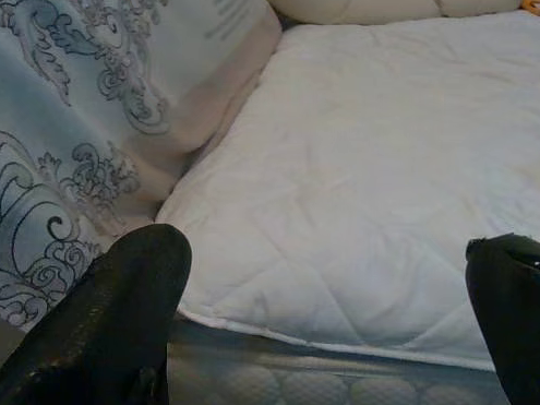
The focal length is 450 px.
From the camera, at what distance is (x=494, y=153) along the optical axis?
1.892ft

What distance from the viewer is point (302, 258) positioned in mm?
449

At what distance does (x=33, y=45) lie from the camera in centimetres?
39.9

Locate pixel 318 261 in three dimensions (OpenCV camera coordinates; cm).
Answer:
(4.8, 6.0, 44.5)

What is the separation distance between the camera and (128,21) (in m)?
0.553

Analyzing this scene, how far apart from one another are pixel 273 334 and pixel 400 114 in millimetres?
442

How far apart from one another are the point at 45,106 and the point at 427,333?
1.301ft

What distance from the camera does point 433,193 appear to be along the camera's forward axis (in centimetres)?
51.2

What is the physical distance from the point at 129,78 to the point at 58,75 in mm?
104

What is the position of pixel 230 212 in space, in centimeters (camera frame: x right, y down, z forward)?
(-4.5, 1.2, 52.2)

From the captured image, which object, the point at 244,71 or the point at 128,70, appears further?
the point at 244,71

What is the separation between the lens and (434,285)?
0.417m

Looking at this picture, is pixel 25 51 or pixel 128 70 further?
pixel 128 70

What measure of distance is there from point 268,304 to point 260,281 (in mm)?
24

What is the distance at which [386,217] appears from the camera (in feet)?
1.583

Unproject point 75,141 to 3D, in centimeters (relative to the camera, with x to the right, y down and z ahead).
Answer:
(-17.9, -5.6, 42.4)

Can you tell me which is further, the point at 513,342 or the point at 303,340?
the point at 303,340

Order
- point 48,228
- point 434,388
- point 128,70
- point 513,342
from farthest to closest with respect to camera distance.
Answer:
point 128,70
point 434,388
point 48,228
point 513,342

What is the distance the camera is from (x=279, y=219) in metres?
0.498

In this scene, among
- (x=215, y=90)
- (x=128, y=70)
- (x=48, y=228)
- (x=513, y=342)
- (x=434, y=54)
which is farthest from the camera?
(x=434, y=54)

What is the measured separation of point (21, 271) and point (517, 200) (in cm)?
48.4

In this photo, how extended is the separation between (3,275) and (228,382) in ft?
0.819

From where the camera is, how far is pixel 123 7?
548 mm
